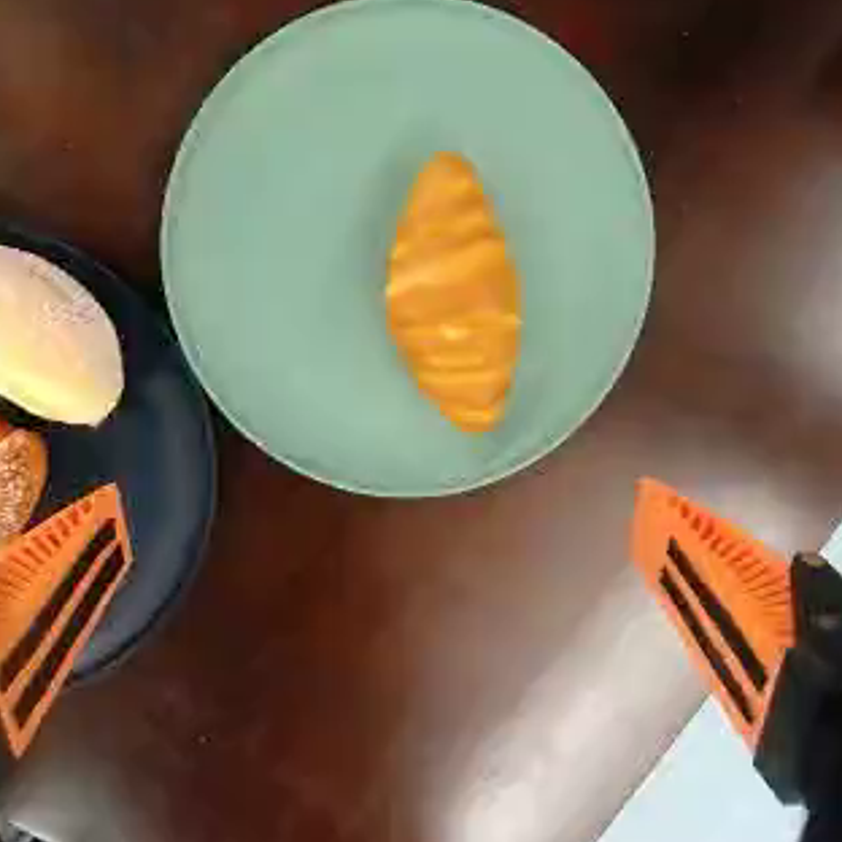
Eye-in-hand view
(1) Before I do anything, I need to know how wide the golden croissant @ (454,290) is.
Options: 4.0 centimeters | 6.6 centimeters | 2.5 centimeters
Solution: 6.6 centimeters
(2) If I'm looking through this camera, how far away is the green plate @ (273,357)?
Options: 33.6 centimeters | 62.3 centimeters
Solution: 33.6 centimeters
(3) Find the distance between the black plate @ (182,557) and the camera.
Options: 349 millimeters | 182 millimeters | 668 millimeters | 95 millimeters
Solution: 349 millimeters
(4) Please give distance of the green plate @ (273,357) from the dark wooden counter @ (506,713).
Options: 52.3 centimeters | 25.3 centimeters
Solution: 25.3 centimeters
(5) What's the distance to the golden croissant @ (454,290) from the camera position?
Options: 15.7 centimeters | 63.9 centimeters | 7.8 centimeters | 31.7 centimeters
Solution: 31.7 centimeters
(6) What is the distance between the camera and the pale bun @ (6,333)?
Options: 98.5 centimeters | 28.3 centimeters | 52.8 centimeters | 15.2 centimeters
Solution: 28.3 centimeters
